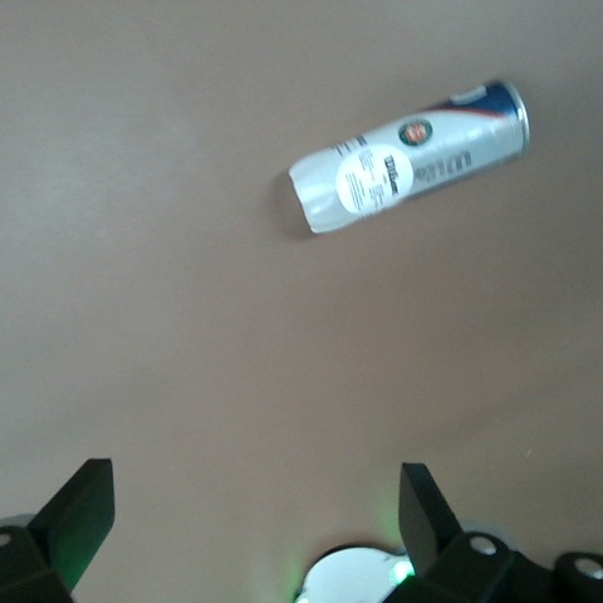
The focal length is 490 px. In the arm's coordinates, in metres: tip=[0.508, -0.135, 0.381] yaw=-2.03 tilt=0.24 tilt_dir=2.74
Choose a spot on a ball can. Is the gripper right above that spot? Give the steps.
Ball can: pixel (410, 156)
Going straight down, the gripper lands at: (272, 251)
Offset right in the picture ≈ 0.127 m
Offset up in the picture ≈ 0.098 m
Picture right, in the arm's axes = (cos(yaw), sin(yaw)) = (cos(-2.03), sin(-2.03)) = (-0.443, -0.896)
Picture up, in the arm's axes = (-sin(yaw), cos(yaw)) = (0.896, -0.443)
Move = offset right × picture right + offset up × picture up = 0.127 × (-0.443, -0.896) + 0.098 × (0.896, -0.443) = (0.032, -0.157) m
Goal = tip + move = (0.508, -0.135) + (0.032, -0.157) = (0.540, -0.292) m
Length of the move = √(0.032² + (-0.157)²) = 0.160 m
Lined up (within 0.02 m)? 0.160 ≥ 0.02, so no
